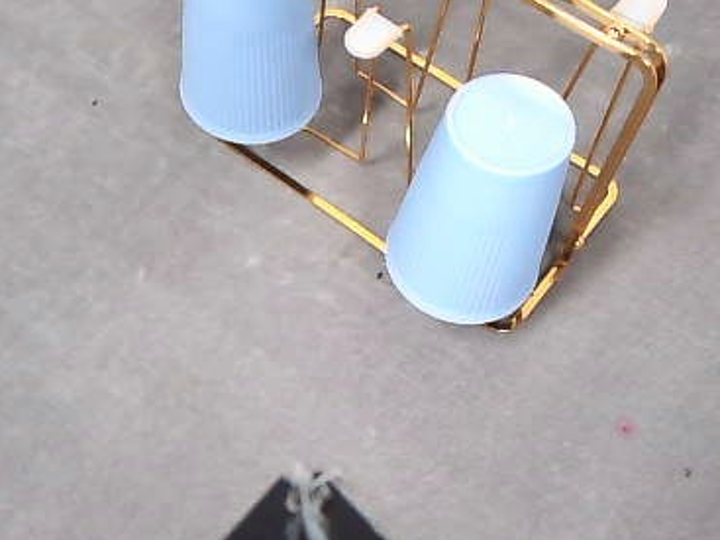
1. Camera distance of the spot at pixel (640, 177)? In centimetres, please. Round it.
55
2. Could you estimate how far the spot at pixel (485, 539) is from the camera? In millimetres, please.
446
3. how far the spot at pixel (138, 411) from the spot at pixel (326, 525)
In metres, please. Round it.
0.38
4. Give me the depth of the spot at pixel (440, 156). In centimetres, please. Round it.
39
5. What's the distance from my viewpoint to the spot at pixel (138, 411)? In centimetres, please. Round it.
47
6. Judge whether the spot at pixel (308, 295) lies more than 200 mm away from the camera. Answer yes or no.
Yes
